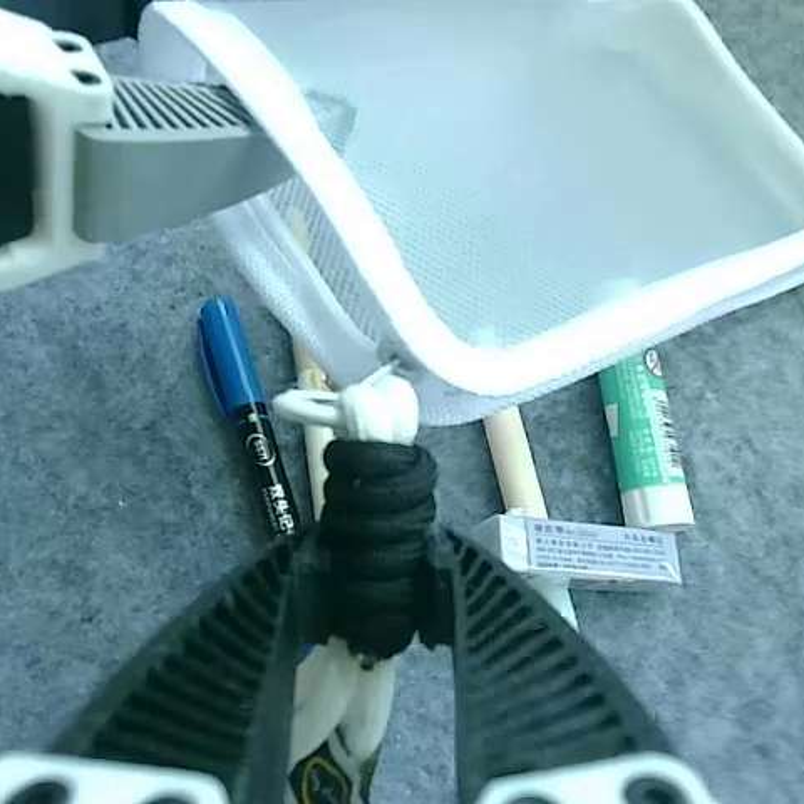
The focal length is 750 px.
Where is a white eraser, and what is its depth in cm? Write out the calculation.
Position in the image: (585, 551)
Edge pixels: (572, 585), (579, 523)
Apparent size = √((579 − 572)² + (585 − 523)²) = 62 px
Actual size ≈ 1.7 cm
Depth = focal length × actual size / apparent size = 750 × 1.7 / 62 = 20.6 cm
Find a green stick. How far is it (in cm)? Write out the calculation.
Position in the image: (642, 436)
Edge pixels: (612, 452), (676, 438)
Apparent size = √((676 − 612)² + (452 − 438)²) = 66 px
Actual size ≈ 1.9 cm
Depth = focal length × actual size / apparent size = 750 × 1.9 / 66 = 21.6 cm
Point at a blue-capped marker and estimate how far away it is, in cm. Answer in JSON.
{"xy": [245, 419], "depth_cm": 23.5}
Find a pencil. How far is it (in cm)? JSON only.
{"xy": [513, 463], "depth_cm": 23.1}
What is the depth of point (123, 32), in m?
0.196
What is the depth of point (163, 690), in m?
0.088
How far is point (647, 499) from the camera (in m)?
0.224
